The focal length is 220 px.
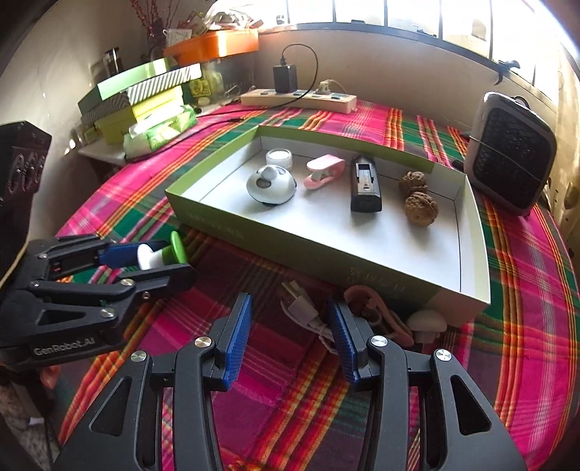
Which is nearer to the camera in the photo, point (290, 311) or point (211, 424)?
point (211, 424)

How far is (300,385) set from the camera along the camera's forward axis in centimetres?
10.2

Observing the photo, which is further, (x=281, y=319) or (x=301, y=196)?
(x=301, y=196)

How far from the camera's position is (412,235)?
16.1 centimetres

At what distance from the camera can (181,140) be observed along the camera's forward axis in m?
0.33

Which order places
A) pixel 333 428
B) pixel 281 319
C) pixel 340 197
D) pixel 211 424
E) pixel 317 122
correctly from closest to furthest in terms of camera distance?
pixel 211 424
pixel 333 428
pixel 281 319
pixel 340 197
pixel 317 122

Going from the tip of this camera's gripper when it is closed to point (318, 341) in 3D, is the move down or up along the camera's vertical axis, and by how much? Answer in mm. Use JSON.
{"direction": "down", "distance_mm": 20}

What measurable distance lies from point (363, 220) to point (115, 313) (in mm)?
176

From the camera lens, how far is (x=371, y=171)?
0.587 ft

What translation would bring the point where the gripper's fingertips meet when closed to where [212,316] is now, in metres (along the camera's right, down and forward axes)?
(-0.049, 0.010, 0.002)

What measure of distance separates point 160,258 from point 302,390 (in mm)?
120

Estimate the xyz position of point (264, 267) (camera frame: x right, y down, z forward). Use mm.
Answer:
(-17, 17, 154)

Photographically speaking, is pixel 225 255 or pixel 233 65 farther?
pixel 233 65

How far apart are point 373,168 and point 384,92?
0.43 meters

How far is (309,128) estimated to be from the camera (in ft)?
1.01

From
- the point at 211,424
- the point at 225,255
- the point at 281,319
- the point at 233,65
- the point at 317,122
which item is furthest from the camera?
the point at 233,65

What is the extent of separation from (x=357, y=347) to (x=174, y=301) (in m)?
0.12

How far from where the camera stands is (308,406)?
0.09m

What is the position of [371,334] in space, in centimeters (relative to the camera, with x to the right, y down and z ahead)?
(3.4, 3.8, 8.3)

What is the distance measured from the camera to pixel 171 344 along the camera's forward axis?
0.12m

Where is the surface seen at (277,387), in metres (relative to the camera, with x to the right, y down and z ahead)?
(-0.006, 0.078, 0.102)

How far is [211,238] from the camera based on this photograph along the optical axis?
0.570 ft

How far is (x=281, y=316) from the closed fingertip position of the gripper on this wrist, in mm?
9

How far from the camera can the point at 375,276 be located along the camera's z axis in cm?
11.0

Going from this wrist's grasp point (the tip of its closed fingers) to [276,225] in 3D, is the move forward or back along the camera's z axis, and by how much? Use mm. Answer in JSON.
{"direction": "forward", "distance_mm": 47}

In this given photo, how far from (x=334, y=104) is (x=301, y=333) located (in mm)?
401

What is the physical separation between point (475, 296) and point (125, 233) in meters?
0.30
